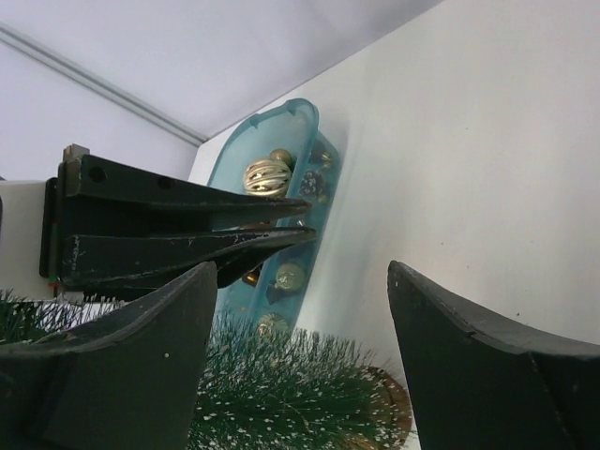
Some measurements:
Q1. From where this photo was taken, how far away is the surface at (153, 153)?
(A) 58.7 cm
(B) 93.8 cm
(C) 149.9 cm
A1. (B)

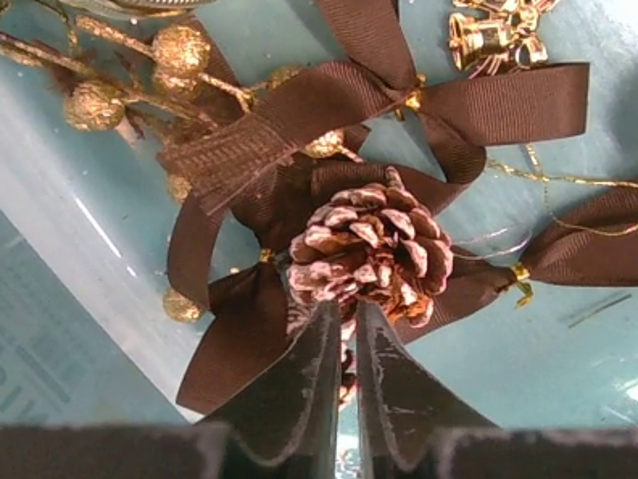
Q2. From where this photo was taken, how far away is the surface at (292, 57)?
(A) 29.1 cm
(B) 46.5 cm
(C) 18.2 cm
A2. (C)

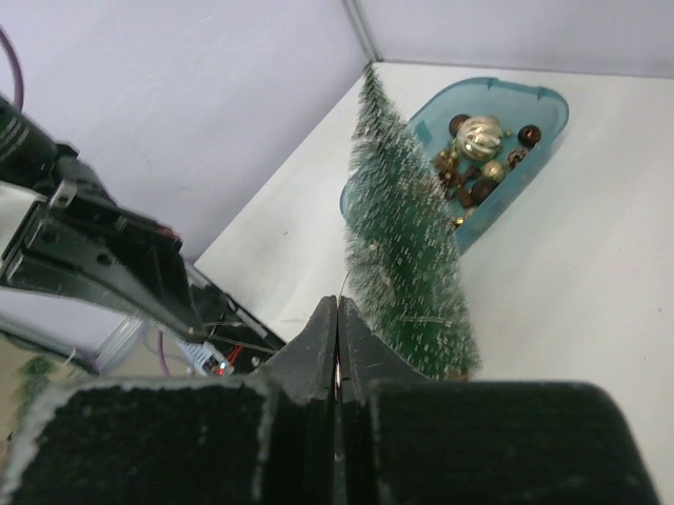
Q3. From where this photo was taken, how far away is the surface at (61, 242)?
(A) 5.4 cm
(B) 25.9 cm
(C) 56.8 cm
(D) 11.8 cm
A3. (B)

